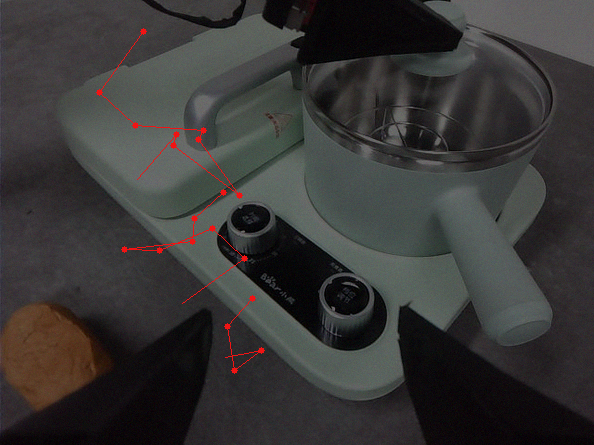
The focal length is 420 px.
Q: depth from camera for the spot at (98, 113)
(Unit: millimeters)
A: 344 mm
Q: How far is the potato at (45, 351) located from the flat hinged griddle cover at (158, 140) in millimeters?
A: 161 mm
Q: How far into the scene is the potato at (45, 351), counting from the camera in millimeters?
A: 255 mm
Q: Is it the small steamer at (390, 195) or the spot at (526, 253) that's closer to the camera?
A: the small steamer at (390, 195)
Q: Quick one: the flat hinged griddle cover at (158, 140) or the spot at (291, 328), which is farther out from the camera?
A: the flat hinged griddle cover at (158, 140)
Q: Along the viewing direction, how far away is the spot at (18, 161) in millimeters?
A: 437 mm
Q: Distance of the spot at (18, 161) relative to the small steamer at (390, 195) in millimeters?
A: 399 mm
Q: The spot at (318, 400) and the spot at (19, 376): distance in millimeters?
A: 184 mm
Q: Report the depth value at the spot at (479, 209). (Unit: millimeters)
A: 233 mm
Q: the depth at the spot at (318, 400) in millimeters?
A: 281 mm
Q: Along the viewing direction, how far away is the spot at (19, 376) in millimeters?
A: 248 mm
